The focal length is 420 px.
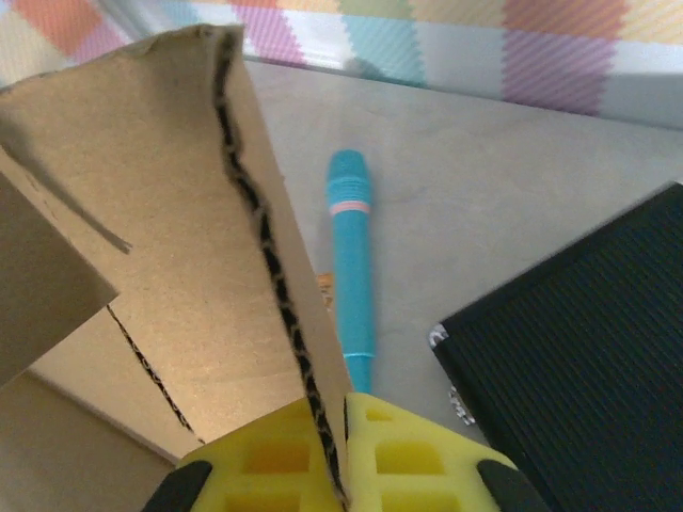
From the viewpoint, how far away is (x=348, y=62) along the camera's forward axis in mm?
503

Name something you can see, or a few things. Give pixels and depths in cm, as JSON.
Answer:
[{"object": "blue pen", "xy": [350, 267], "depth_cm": 36.7}]

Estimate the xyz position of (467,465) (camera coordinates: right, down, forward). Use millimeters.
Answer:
(19, 31, 62)

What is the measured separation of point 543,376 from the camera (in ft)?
0.820

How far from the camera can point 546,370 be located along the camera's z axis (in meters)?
0.250

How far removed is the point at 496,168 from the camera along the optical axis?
1.289 feet

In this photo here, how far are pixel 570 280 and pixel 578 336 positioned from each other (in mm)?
37

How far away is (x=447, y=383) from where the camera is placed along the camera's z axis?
0.329 m

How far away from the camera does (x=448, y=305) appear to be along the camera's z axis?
0.355 metres

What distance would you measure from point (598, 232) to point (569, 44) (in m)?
0.170

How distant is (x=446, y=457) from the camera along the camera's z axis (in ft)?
0.214

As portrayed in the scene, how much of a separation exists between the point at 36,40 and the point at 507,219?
27.19 inches

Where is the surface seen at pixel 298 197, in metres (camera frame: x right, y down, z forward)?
(-0.042, -0.066, 0.462)

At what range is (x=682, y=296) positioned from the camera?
24.2cm

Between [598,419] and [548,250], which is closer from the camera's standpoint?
[598,419]

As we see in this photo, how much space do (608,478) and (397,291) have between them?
0.200 meters

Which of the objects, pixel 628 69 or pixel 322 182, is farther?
pixel 322 182

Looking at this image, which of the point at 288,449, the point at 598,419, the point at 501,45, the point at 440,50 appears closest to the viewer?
the point at 288,449
